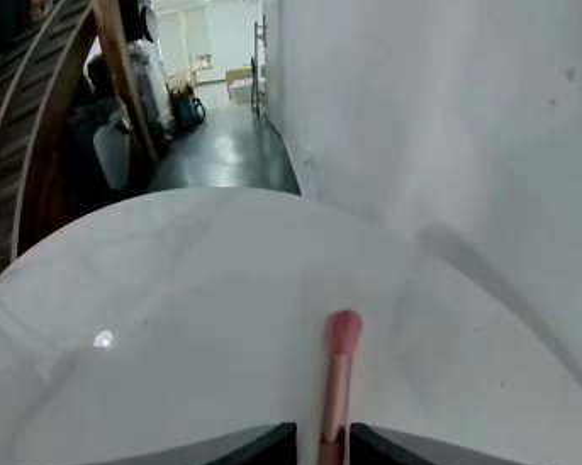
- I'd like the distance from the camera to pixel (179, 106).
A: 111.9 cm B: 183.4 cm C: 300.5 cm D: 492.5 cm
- C
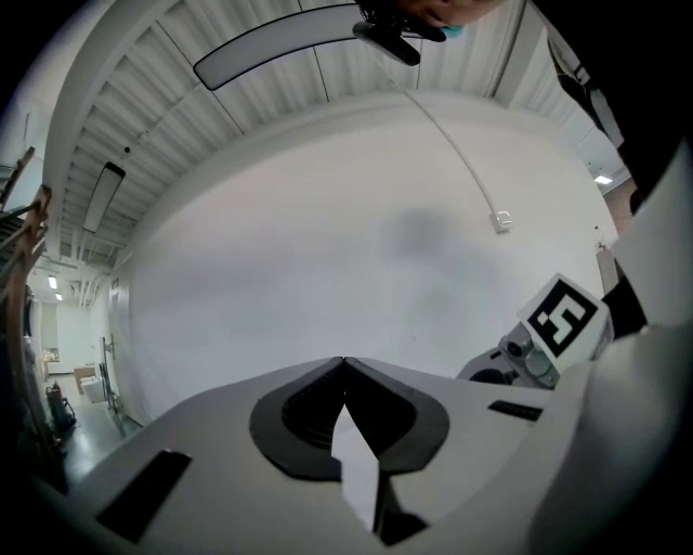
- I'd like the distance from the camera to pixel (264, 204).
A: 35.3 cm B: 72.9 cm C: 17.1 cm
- B
